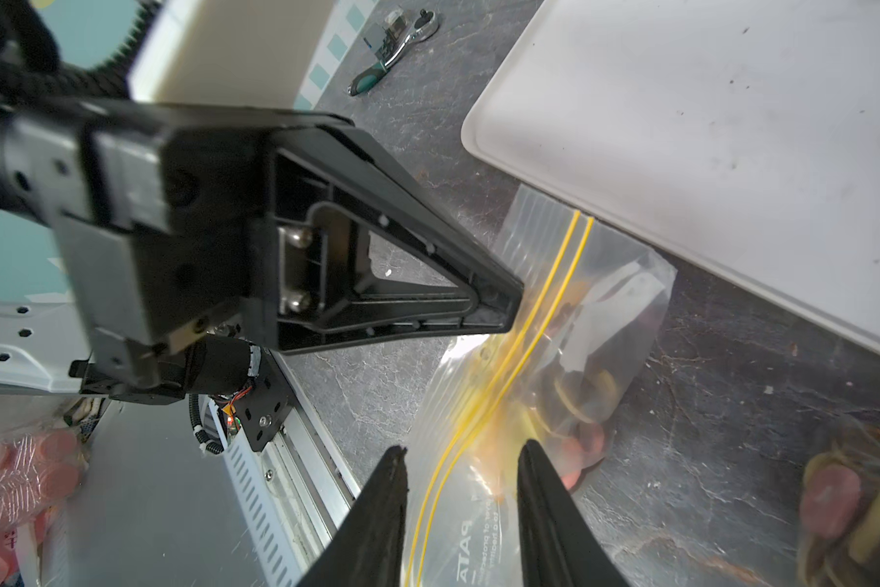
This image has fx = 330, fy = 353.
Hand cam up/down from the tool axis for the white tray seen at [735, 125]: up
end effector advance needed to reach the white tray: 0.19 m
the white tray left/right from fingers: right: 0.19 m
